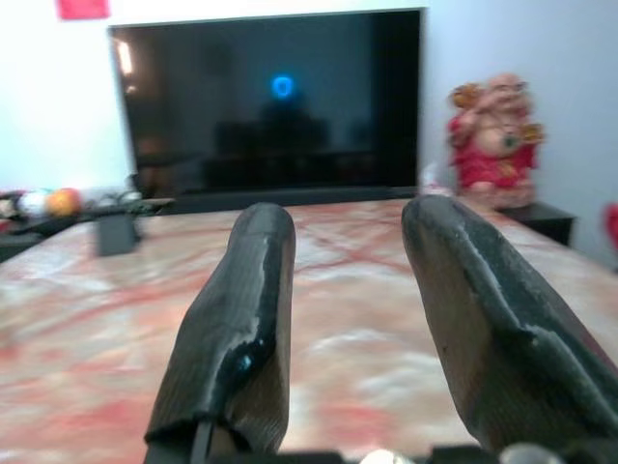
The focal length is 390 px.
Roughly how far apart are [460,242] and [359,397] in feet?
0.811

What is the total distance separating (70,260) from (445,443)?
621mm

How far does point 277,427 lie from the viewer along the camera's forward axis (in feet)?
0.247

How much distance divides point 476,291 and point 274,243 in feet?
0.122

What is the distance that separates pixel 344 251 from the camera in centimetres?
57.5

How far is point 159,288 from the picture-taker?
0.497m

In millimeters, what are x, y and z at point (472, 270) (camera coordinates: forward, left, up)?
(67, -28, -7)

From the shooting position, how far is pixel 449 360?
7.9 cm

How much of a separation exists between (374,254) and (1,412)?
1.420 ft

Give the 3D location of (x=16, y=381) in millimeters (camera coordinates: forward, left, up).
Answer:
(337, 254, -133)

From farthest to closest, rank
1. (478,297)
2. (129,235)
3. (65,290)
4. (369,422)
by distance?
(129,235) > (65,290) > (369,422) > (478,297)

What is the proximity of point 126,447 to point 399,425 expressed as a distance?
0.183 metres

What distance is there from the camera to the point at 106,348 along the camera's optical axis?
14.75 inches

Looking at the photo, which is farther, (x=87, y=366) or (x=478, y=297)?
(x=87, y=366)

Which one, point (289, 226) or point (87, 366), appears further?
point (87, 366)

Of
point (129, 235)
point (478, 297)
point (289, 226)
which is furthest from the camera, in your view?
point (129, 235)

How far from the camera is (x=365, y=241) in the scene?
61.7 centimetres

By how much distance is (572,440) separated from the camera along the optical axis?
60 mm

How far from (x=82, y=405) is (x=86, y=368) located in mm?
53

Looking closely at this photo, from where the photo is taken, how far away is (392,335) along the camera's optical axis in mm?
361

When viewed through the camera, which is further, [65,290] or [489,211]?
[489,211]

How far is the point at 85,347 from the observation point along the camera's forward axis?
380mm

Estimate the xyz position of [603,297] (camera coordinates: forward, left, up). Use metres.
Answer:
(0.408, -0.311, -0.072)
